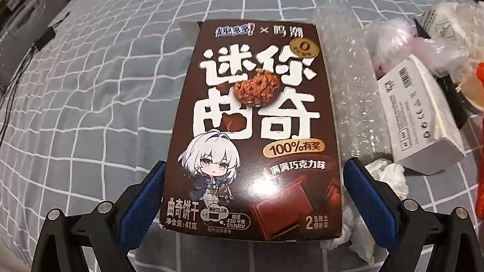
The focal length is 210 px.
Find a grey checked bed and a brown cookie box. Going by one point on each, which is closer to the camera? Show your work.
Grey checked bed: at (103, 85), depth ~ 20.7 cm
Brown cookie box: at (255, 120), depth ~ 10.3 cm
Compare the depths: 10.3 < 20.7
Closer: brown cookie box
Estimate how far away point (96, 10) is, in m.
0.364
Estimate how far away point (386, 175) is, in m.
0.101
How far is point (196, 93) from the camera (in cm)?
11.1
